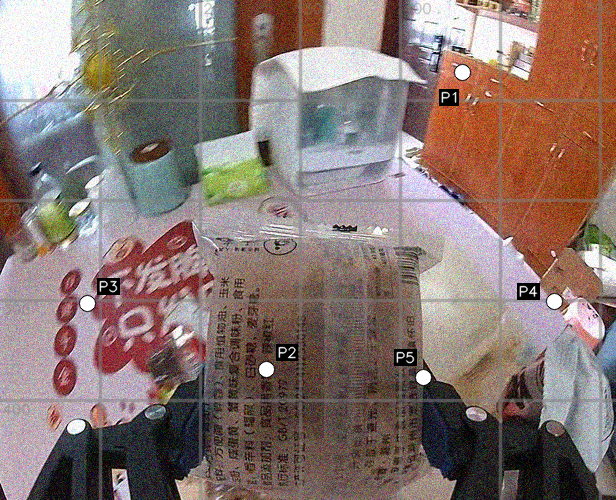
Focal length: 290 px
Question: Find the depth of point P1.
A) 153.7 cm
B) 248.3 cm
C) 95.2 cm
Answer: A) 153.7 cm

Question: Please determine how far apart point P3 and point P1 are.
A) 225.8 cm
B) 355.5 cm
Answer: A) 225.8 cm

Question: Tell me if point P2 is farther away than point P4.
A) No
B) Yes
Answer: A) No

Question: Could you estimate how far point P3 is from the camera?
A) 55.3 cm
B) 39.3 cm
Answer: B) 39.3 cm

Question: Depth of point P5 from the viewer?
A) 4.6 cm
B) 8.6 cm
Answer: B) 8.6 cm

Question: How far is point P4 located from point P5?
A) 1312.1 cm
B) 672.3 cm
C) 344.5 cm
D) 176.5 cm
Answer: D) 176.5 cm

